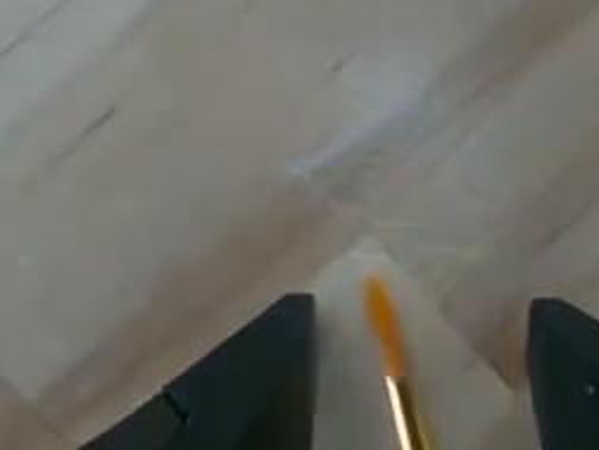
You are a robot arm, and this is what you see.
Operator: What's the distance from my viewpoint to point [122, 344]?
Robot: Close to 0.107 metres.
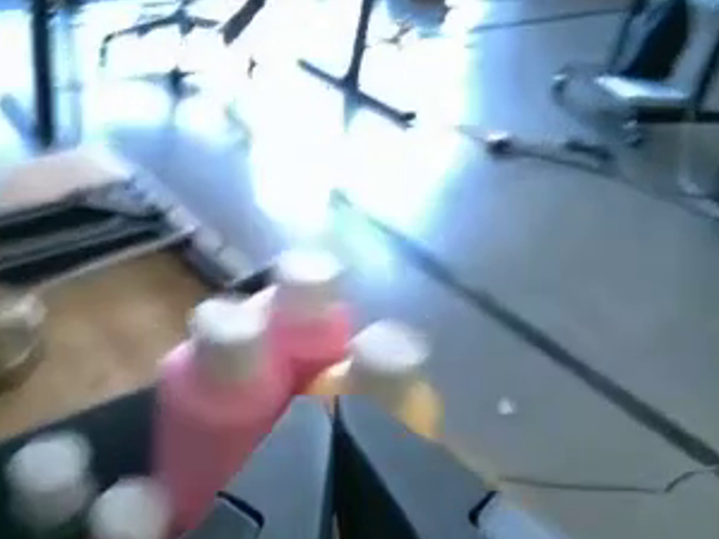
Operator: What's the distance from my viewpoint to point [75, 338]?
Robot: Close to 0.495 metres.
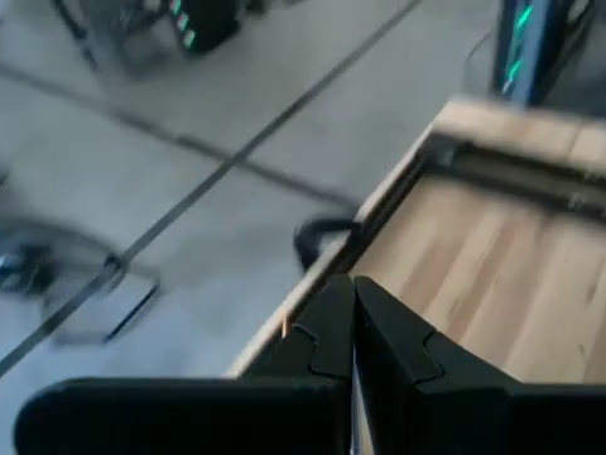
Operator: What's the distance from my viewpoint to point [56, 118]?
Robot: Close to 2.884 metres.
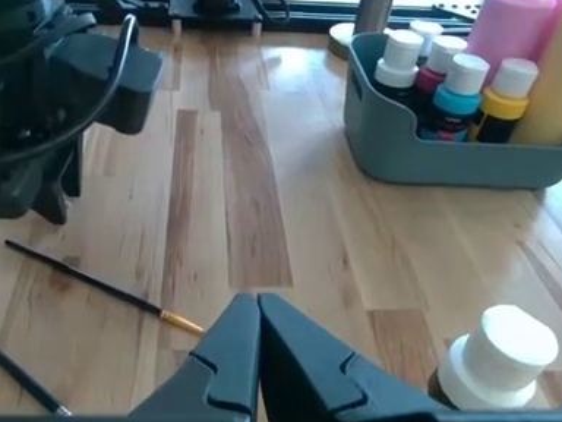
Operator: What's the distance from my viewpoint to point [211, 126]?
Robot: Close to 0.459 metres.
